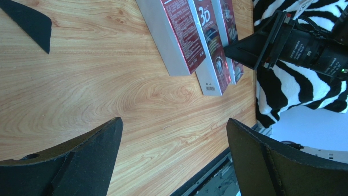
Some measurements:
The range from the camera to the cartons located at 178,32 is 0.25 metres.
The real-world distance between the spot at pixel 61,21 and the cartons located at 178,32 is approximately 0.13 metres.
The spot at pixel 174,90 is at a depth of 0.31 metres.
